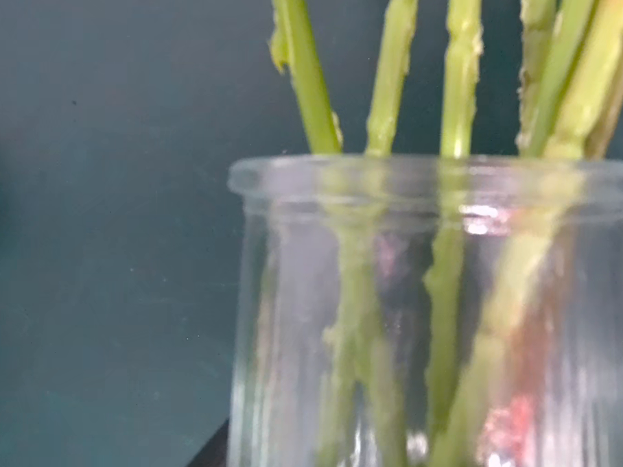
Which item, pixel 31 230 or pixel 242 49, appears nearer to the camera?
pixel 242 49

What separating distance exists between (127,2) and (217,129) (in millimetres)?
39

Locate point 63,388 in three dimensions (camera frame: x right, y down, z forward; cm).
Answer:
(-6.5, 3.9, 15.5)

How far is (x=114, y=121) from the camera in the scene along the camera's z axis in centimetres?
13.5

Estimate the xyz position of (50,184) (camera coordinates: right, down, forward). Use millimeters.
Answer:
(-67, -14, 146)

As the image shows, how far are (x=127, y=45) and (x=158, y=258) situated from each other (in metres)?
0.052

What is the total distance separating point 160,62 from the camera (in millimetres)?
128

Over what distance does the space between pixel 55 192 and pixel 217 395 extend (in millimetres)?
67

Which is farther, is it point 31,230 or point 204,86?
point 31,230

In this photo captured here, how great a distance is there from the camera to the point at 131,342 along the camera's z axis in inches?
5.68

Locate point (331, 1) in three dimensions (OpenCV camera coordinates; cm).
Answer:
(0.5, -5.2, 10.8)

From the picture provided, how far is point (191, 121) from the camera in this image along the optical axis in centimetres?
12.7

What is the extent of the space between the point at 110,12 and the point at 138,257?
6.0 cm

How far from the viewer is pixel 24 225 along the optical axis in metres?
0.151

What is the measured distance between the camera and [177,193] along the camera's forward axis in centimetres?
13.2

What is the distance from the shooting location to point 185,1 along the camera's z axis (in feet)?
0.402

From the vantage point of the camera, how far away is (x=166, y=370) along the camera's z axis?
14.2 centimetres

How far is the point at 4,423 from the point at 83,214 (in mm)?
64

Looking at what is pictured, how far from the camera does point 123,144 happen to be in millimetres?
136
